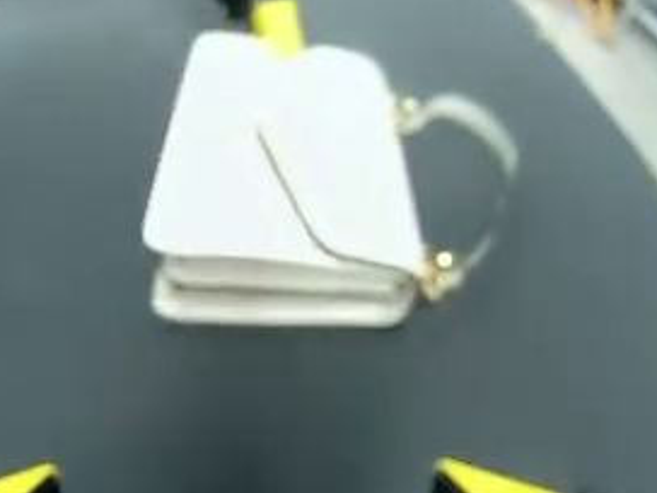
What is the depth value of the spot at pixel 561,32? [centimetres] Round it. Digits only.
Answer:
250
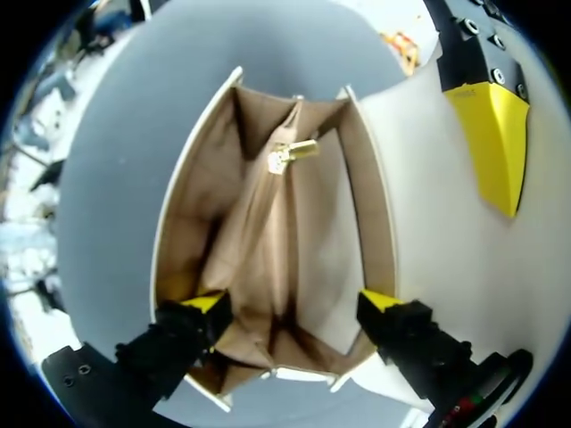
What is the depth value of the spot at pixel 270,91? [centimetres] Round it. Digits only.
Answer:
20
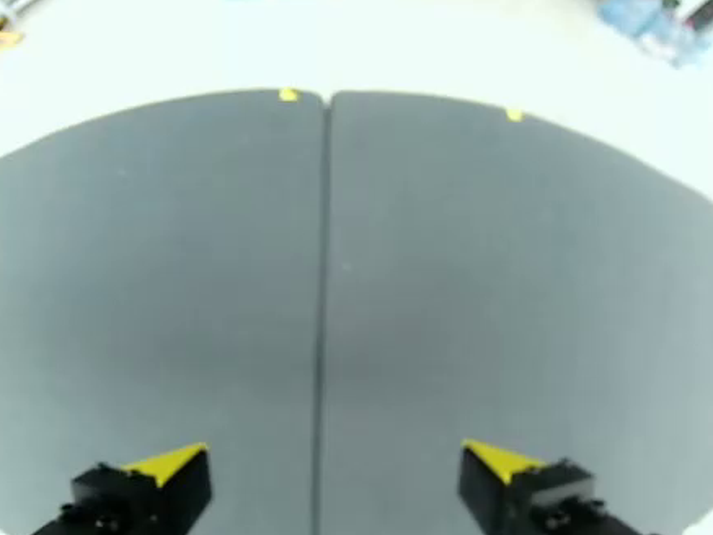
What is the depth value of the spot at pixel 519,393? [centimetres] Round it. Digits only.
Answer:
33
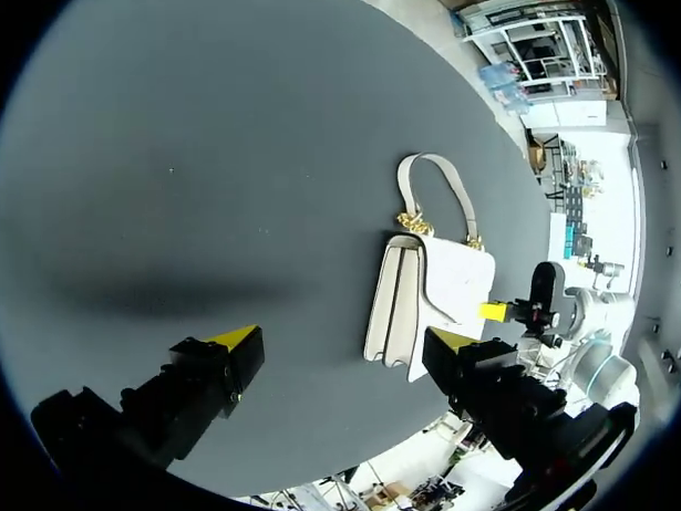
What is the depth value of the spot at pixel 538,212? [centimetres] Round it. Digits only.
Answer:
68
